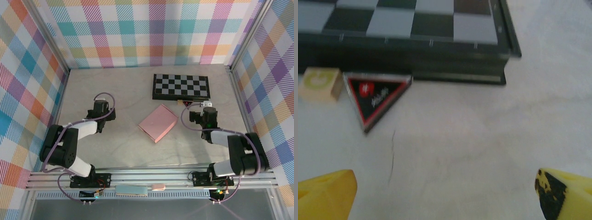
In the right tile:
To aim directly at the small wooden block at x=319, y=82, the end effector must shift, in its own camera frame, up.
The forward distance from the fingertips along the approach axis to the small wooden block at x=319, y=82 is 0.088 m.
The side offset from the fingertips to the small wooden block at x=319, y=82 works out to 0.114 m to the left.
